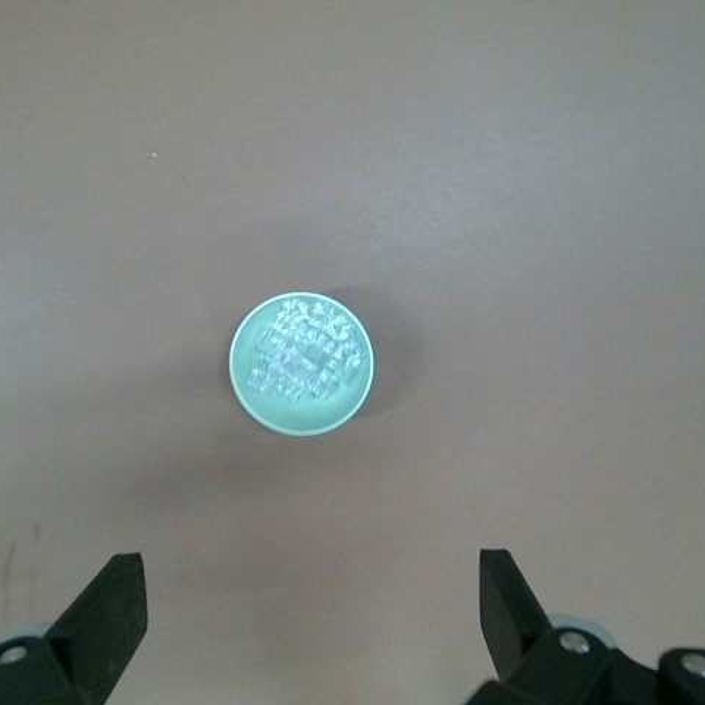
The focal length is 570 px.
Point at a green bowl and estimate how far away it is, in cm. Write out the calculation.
Position in the image: (312, 417)
Opposite edges: (229, 364), (373, 364)
Size in the image = 373 − 229 = 144 px
Real size ≈ 13.6 cm
Depth = focal length × real size ÷ size in the image = 570 × 13.6 ÷ 144 = 53.8 cm
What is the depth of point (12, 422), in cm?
59.5
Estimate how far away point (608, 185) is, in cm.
54.5
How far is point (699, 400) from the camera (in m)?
0.575
